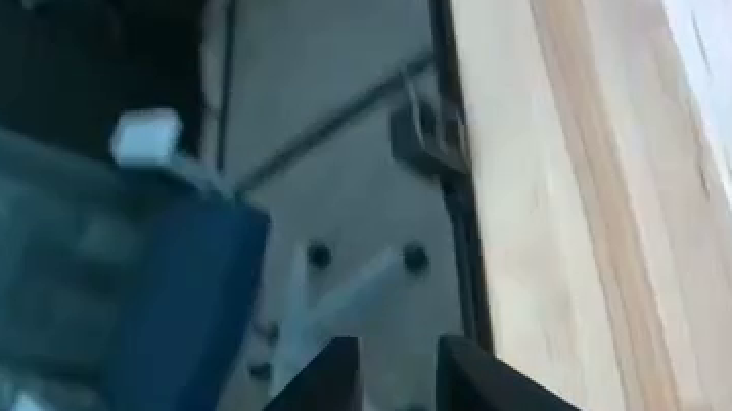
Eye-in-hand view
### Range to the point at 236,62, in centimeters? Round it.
288 cm

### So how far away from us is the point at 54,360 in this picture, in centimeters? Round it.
146 cm

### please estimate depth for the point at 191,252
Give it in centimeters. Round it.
143 cm

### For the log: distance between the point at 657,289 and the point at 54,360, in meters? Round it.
1.44 m

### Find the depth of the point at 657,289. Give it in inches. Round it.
13 in

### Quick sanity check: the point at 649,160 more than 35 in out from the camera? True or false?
false

